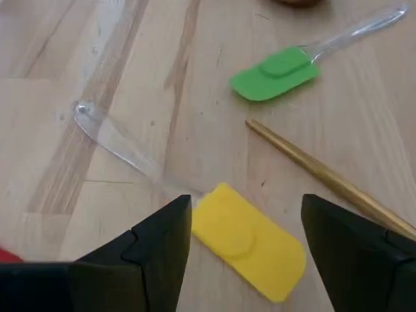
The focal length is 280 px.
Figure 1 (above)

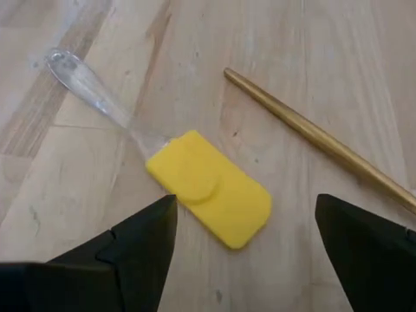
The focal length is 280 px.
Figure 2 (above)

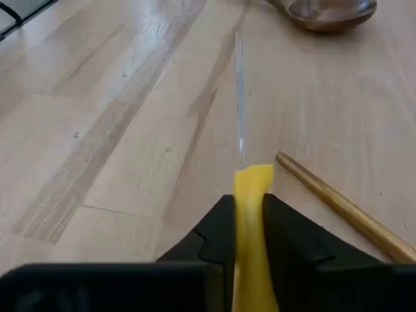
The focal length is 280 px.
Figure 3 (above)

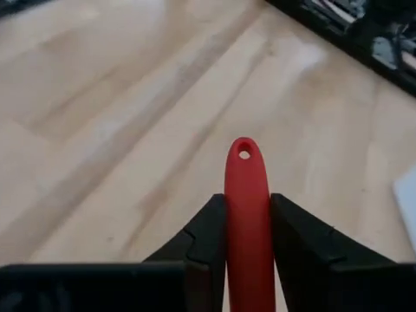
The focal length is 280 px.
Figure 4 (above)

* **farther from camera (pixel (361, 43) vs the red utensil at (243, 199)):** Pixel (361, 43)
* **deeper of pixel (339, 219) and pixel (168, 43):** Pixel (168, 43)
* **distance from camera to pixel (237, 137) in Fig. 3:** 16.0 cm
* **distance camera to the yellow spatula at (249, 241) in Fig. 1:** 13.4 cm
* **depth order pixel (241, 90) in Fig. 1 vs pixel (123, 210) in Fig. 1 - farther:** Pixel (241, 90) in Fig. 1
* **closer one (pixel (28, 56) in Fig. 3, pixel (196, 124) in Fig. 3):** Pixel (196, 124) in Fig. 3
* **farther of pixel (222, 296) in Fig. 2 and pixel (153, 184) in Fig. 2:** Pixel (153, 184) in Fig. 2
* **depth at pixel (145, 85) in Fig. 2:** 16.7 cm
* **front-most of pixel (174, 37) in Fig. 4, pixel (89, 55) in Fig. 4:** Pixel (89, 55) in Fig. 4
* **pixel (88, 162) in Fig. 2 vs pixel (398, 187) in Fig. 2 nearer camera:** Pixel (398, 187) in Fig. 2
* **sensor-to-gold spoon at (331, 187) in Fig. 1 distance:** 15.0 cm
